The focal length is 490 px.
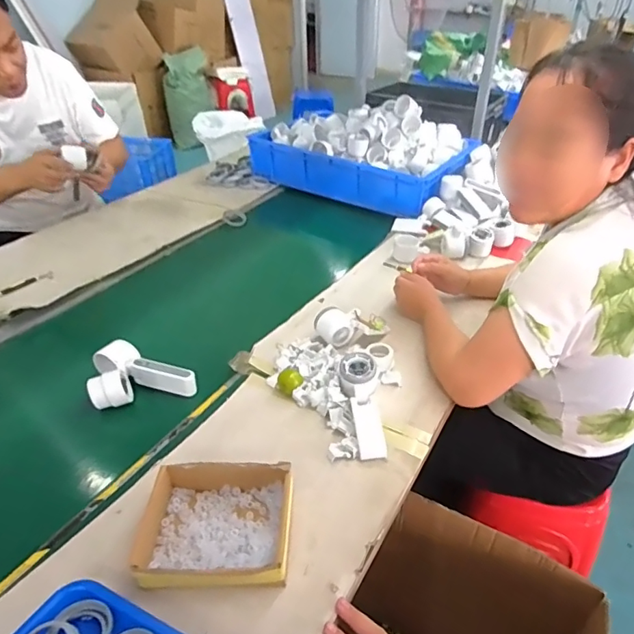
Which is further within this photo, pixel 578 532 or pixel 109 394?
pixel 578 532

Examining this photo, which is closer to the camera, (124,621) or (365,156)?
(124,621)

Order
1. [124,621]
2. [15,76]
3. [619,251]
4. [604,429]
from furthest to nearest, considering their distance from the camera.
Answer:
1. [15,76]
2. [604,429]
3. [619,251]
4. [124,621]

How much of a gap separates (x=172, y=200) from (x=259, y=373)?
92.3 cm

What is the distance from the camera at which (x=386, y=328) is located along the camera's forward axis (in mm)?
948

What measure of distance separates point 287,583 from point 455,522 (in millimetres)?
413

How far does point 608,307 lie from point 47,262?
1.19 meters

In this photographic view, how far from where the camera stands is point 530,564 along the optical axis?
77.4cm

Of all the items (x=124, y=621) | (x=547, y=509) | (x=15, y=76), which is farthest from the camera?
(x=15, y=76)

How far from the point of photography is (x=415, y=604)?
1.18 meters

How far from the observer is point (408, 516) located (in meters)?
0.86

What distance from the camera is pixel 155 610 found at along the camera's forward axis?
1.718 ft

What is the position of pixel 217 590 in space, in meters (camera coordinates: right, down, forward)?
(-0.112, 0.314, 0.545)

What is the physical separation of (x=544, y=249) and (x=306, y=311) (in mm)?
504

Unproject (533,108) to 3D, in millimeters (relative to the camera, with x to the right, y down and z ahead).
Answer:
(290, -273, 654)

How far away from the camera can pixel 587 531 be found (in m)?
0.93

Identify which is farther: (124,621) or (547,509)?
(547,509)

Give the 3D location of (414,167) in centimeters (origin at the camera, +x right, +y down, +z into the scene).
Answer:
(29.9, -43.7, 149.4)

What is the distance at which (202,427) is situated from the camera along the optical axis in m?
0.75

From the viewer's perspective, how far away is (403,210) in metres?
1.42

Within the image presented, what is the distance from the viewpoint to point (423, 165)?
59.27 inches

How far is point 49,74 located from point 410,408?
1.50 meters

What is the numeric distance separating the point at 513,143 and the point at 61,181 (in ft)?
4.20
